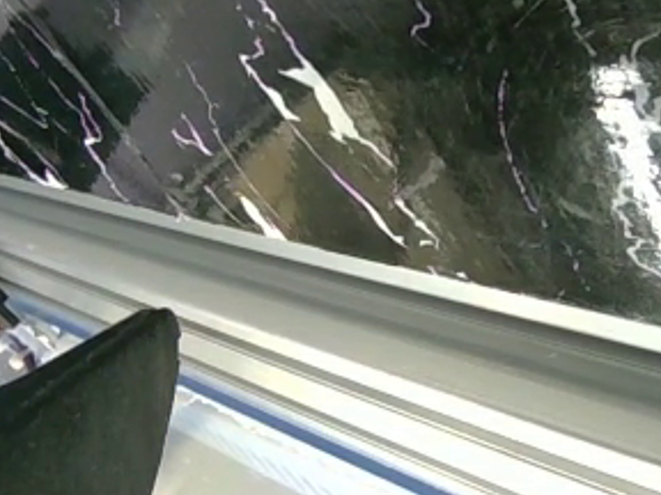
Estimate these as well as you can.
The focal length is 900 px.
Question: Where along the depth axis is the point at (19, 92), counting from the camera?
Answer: About 229 millimetres

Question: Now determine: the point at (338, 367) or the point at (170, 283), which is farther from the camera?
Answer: The point at (170, 283)

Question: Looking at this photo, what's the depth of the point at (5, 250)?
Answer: About 384 millimetres

